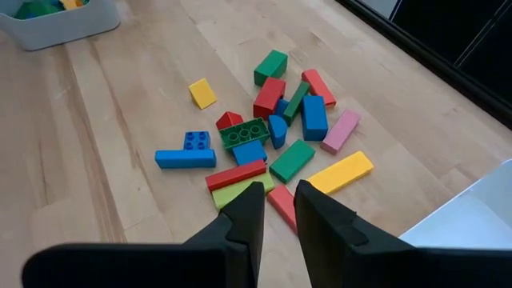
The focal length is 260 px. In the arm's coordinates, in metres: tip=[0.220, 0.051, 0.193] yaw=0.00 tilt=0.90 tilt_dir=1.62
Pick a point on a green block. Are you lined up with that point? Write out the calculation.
Green block: pixel (298, 155)
Where the gripper would land, going straight down: (279, 257)
Error right in the picture ≈ 0.030 m
Error up in the picture ≈ 0.126 m
Picture right, in the arm's axes = (cos(yaw), sin(yaw)) = (cos(0.00), sin(0.00)) = (1.000, 0.000)
Picture up, in the arm's axes = (-sin(yaw), cos(yaw)) = (0.000, 1.000)
Move = error right × picture right + error up × picture up = 0.030 × (1.000, 0.000) + 0.126 × (0.000, 1.000) = (0.030, 0.126) m
Target = tip + move = (0.220, 0.051) + (0.030, 0.126) = (0.250, 0.177) m
Length of the move = √(0.030² + 0.126²) = 0.130 m
Lined up (within 0.02 m)? 0.130 ≥ 0.02, so no
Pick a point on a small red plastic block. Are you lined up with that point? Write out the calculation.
Small red plastic block: pixel (270, 94)
Where the gripper would land, going straight down: (279, 257)
Error right in the picture ≈ -0.004 m
Error up in the picture ≈ 0.219 m
Picture right, in the arm's axes = (cos(yaw), sin(yaw)) = (cos(0.00), sin(0.00)) = (1.000, 0.000)
Picture up, in the arm's axes = (-sin(yaw), cos(yaw)) = (0.000, 1.000)
Move = error right × picture right + error up × picture up = -0.004 × (1.000, 0.000) + 0.219 × (0.000, 1.000) = (-0.004, 0.219) m
Target = tip + move = (0.220, 0.051) + (-0.004, 0.219) = (0.216, 0.270) m
Length of the move = √((-0.004)² + 0.219²) = 0.219 m
Lined up (within 0.02 m)? 0.219 ≥ 0.02, so no
